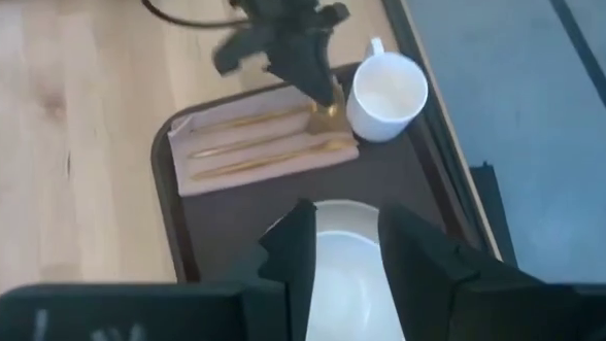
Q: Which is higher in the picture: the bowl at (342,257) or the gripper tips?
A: the gripper tips
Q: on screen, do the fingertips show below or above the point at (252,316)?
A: above
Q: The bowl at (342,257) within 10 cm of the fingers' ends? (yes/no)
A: no
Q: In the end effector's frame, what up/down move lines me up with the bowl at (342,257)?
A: 17.4 cm down
